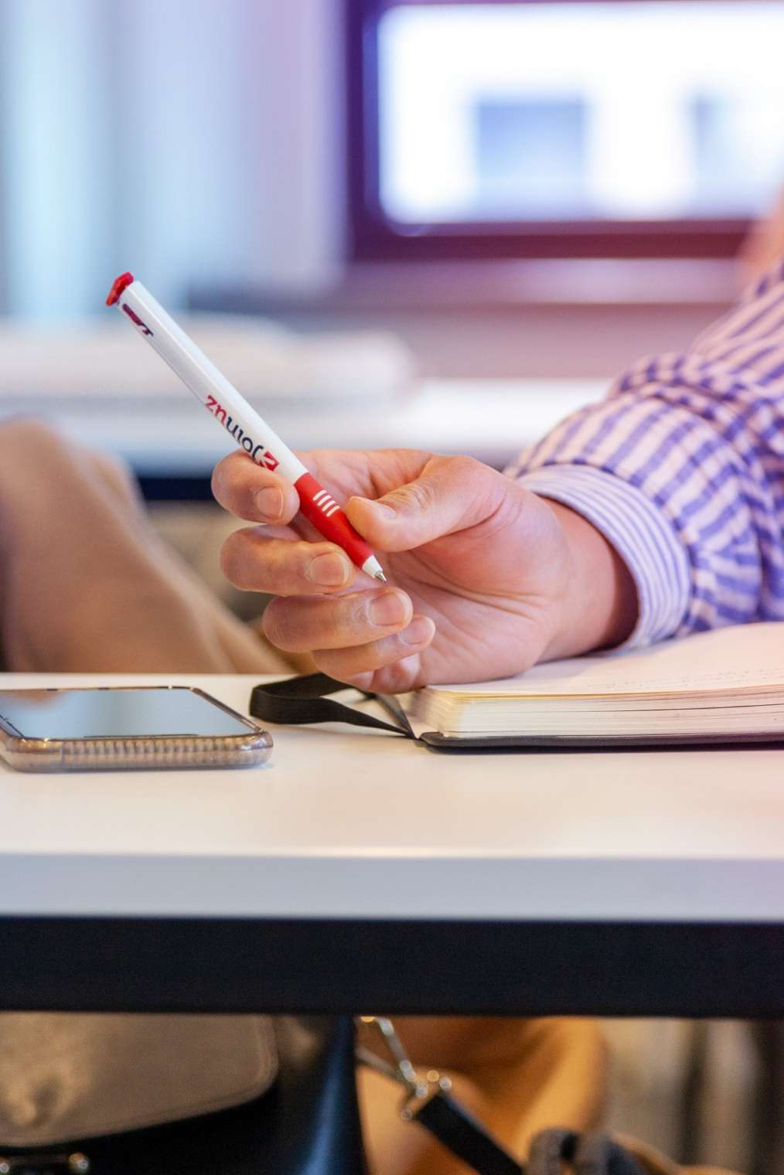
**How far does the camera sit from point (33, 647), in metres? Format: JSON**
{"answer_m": 0.930}

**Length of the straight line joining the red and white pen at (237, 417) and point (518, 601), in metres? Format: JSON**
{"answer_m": 0.125}

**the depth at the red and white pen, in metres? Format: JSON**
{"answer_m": 0.668}

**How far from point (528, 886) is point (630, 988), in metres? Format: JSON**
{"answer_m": 0.038}

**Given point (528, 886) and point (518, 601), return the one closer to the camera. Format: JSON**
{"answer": "point (528, 886)"}

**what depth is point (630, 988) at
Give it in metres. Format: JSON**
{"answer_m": 0.533}

